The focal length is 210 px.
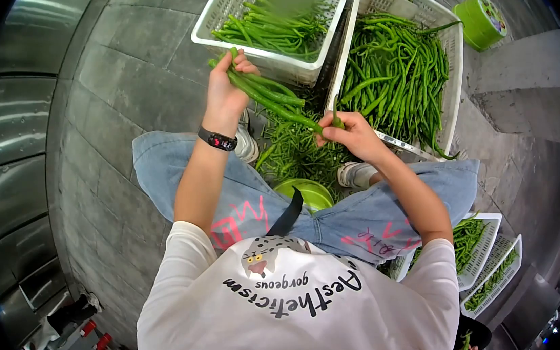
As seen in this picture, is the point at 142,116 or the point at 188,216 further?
the point at 142,116

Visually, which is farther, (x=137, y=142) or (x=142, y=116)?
(x=142, y=116)

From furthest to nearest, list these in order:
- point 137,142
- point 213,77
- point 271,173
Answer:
point 271,173 > point 137,142 > point 213,77

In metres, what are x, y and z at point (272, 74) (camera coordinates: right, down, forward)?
(-0.028, -0.364, 0.688)

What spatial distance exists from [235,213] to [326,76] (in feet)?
2.019

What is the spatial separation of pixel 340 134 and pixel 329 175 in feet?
1.605

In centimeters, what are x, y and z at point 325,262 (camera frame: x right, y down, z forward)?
(6.7, 12.9, 28.2)

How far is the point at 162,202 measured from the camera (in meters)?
0.356

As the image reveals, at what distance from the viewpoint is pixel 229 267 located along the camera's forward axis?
0.986 ft

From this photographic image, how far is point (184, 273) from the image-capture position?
0.786ft

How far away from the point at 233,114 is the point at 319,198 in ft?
1.428

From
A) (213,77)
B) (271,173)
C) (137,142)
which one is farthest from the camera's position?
(271,173)

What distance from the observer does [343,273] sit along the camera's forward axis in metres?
0.268

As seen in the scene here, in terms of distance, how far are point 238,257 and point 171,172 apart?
7.38 inches

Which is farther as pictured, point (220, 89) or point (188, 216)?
point (188, 216)

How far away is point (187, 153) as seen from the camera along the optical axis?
359 millimetres

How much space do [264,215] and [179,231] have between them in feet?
0.577

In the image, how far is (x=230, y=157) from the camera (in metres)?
0.421

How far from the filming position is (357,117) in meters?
0.287

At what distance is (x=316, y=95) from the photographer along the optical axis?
737 mm

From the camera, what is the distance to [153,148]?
320 millimetres

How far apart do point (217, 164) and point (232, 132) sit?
5.6 centimetres

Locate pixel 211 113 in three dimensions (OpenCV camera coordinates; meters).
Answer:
(-0.101, -0.091, 0.287)
